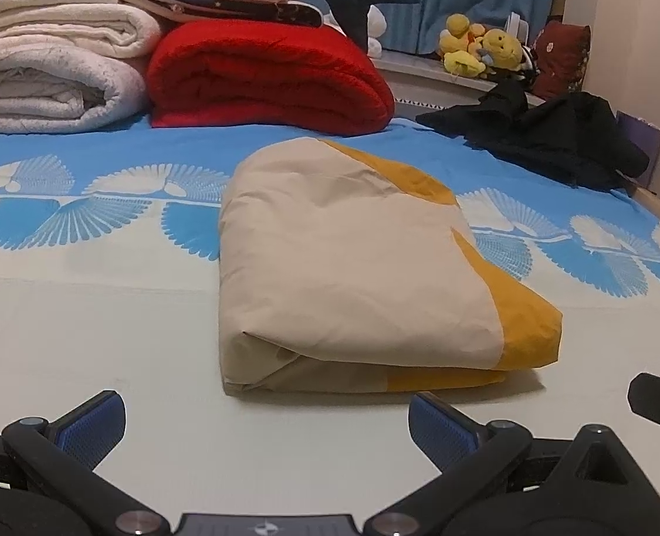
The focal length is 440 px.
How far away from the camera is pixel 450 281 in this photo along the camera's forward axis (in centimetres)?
37.9

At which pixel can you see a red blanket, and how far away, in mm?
[270, 74], 855 mm

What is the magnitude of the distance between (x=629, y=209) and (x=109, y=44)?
1.35m

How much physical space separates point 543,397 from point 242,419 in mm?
281

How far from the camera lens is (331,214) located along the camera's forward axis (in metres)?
0.46

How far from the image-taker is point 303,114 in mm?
935

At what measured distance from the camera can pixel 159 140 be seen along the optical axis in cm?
80.5

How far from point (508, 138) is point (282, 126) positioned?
63.1 centimetres

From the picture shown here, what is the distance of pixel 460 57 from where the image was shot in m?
1.36

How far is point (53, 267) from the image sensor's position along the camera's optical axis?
1.405 feet

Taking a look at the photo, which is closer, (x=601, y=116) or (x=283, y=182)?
(x=283, y=182)

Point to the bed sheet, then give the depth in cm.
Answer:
[18,321], 34.7 cm

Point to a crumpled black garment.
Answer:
(552,133)

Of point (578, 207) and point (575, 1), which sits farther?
point (575, 1)

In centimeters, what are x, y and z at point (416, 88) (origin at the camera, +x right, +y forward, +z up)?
(30.9, 138.3, 61.2)

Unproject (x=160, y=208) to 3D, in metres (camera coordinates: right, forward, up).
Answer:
(-0.236, 0.573, 0.086)

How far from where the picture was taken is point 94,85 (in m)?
0.78

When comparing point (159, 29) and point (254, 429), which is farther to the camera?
point (159, 29)

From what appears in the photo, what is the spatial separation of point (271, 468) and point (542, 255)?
1.781ft

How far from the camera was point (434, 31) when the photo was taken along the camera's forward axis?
180.6cm
